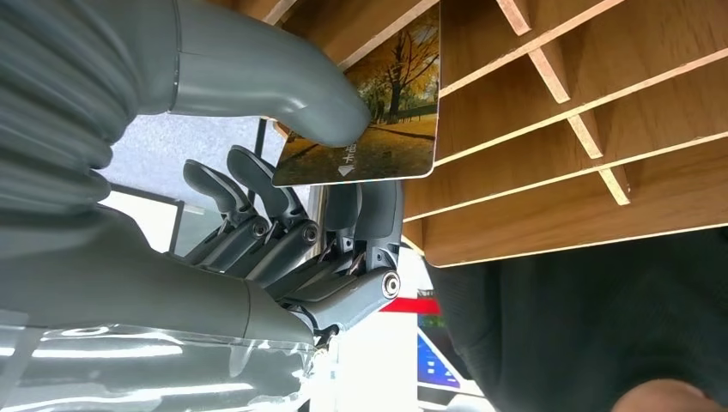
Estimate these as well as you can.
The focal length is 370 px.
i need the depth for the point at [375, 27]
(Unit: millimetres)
104mm
